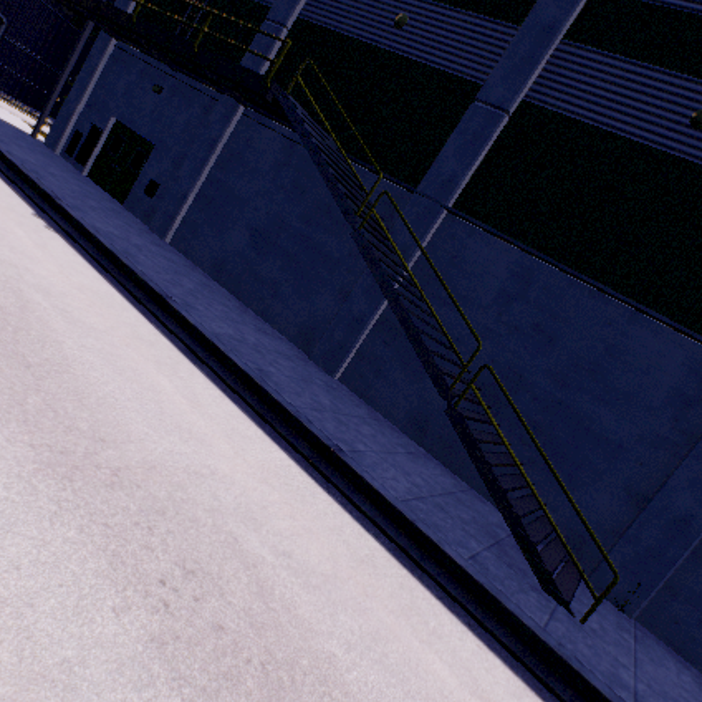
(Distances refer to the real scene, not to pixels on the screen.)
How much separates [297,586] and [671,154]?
1103 centimetres

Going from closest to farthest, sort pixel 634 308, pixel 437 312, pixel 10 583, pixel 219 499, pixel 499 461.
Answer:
pixel 10 583 < pixel 219 499 < pixel 499 461 < pixel 634 308 < pixel 437 312

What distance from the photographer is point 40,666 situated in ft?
9.22

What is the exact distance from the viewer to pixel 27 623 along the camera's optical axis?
3.00 metres

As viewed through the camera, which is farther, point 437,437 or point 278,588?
point 437,437

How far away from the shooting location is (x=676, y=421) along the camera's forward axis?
9906mm

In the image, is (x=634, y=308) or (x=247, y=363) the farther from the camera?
(x=634, y=308)

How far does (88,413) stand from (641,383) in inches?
381

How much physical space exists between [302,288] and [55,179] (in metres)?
8.02

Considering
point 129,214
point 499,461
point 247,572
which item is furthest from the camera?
point 129,214

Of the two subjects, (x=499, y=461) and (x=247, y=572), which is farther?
(x=499, y=461)

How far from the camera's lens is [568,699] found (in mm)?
5789

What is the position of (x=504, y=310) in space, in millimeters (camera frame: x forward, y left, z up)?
(11838, -3407, 872)

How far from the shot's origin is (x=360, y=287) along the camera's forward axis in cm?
1345

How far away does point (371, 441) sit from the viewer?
10059mm

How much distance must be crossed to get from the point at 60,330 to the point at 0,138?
1334 centimetres

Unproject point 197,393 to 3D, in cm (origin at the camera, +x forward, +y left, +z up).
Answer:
(781, 226, -64)

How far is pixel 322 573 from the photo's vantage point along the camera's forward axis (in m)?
5.32

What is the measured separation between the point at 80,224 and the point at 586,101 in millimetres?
11633

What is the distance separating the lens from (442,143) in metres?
13.3

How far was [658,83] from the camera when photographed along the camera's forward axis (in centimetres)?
1123

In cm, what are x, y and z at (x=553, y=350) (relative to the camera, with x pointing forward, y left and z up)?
(1118, -428, -1)

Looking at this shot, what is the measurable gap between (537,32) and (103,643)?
14211 mm
